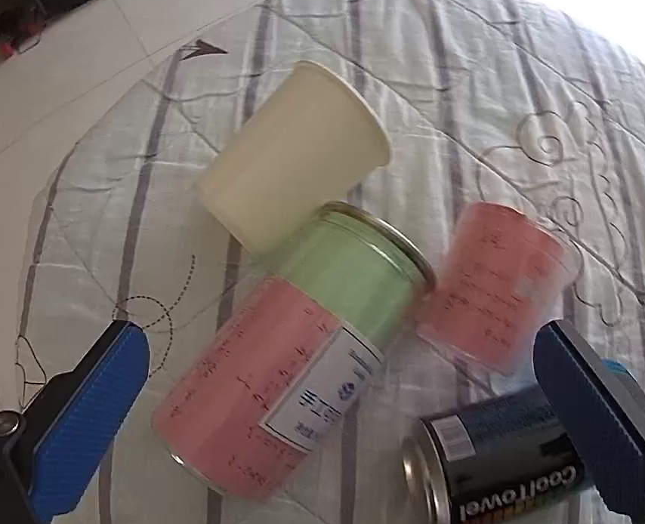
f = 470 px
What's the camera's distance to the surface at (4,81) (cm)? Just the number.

115.1

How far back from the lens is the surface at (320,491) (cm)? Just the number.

22.2

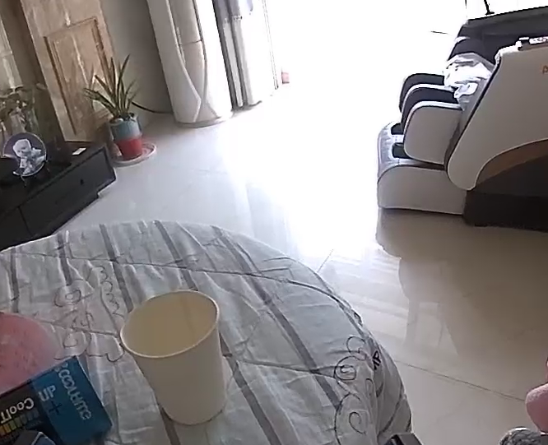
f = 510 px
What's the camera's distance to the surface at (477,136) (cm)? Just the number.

156.9

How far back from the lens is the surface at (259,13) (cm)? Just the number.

297.7

